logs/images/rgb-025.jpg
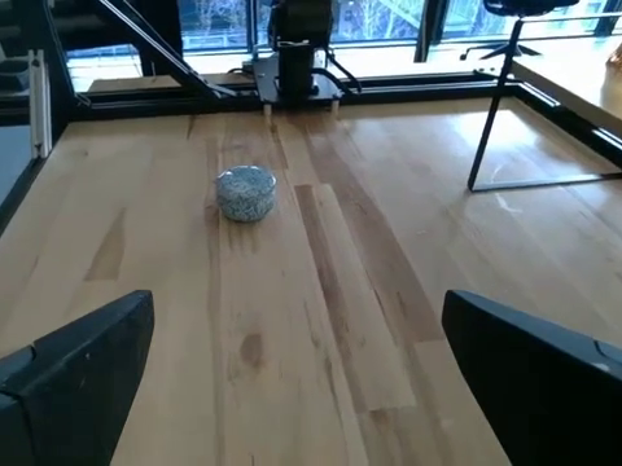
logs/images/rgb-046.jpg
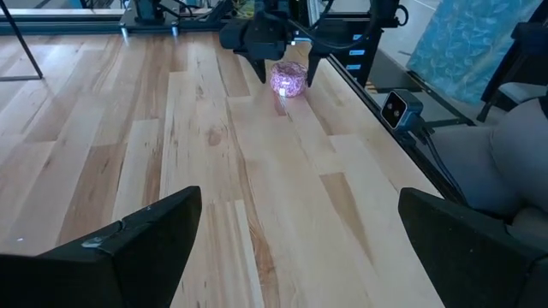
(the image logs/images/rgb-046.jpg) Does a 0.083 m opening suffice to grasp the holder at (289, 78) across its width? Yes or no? yes
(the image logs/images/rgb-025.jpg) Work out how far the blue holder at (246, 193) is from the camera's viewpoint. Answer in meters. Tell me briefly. About 0.421 m.
